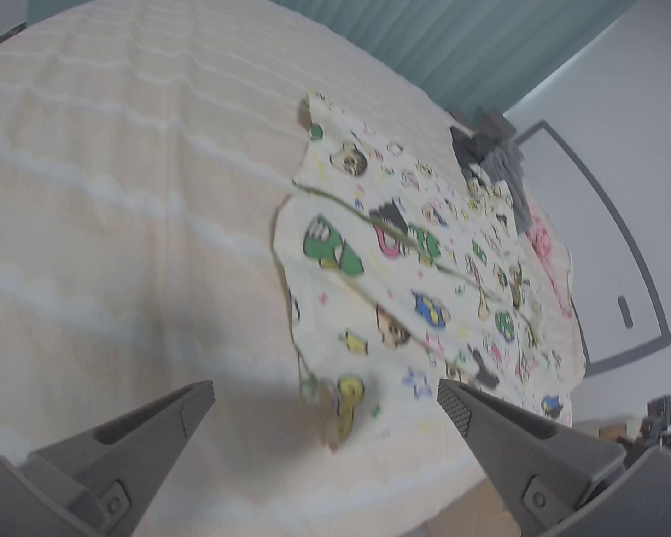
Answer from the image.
The camera sees the spot at pixel (387, 122) at a depth of 42.4 cm.
Of the two, the spot at pixel (522, 199) and the spot at pixel (252, 141), the one nearest the camera is the spot at pixel (252, 141).
The camera's distance to the spot at pixel (516, 124) comes out to 139.0 cm.
The spot at pixel (273, 170) has a depth from the camera of 19.2 cm.
In camera coordinates, the spot at pixel (481, 323) has a depth of 26.2 cm.
The photo places the spot at pixel (303, 343) at a depth of 13.4 cm.
